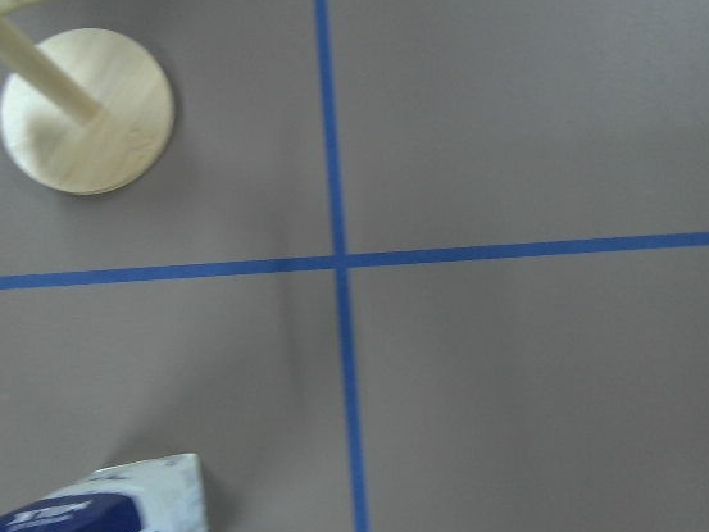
depth of point (x=422, y=394): 42.2 centimetres.
camera depth of point (x=227, y=174): 44.6 centimetres.
lens-to-point (x=623, y=373) distance: 42.1 centimetres.
point (x=580, y=290) camera depth: 42.9 centimetres.
point (x=295, y=505) → point (x=419, y=353) length: 13.8 centimetres.
measured distance point (x=580, y=290) to point (x=623, y=373): 6.5 centimetres.
